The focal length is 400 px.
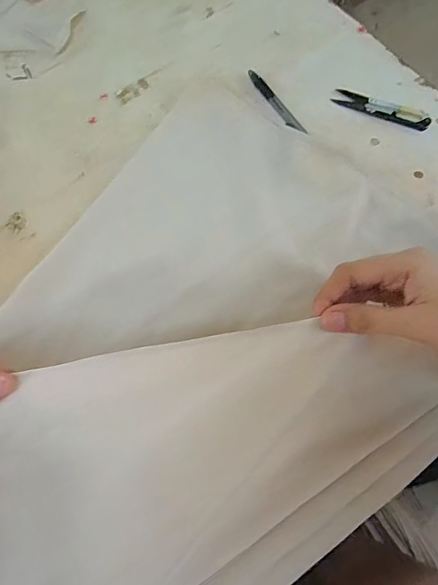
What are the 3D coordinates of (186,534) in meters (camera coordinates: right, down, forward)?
(-0.023, 0.172, 0.282)

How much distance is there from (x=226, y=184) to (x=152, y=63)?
201 millimetres

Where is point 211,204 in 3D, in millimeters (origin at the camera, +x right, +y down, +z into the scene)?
(-7, -81, 366)

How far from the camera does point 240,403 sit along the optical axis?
0.908 ft

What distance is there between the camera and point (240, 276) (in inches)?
14.05

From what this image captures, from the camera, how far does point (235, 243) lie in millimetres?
361

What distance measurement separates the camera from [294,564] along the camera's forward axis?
0.288 meters

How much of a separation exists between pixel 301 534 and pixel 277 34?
511 mm

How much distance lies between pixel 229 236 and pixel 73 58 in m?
0.289

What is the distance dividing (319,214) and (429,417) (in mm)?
194

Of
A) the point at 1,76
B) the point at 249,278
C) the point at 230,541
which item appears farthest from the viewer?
the point at 1,76

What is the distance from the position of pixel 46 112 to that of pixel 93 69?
73mm

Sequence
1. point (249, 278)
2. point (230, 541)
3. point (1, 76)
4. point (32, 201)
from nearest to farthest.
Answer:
point (230, 541) → point (249, 278) → point (32, 201) → point (1, 76)

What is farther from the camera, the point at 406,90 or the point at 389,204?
the point at 406,90

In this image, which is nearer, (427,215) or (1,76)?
(427,215)

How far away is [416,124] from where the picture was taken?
0.417m

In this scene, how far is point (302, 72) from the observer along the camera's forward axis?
0.441 m

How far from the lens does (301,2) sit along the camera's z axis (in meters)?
0.482

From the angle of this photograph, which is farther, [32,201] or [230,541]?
[32,201]

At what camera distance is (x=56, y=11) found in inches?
18.56

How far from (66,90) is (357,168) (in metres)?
0.325

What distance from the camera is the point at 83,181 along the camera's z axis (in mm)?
402

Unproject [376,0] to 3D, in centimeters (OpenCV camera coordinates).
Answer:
(52.7, -98.0, 133.4)
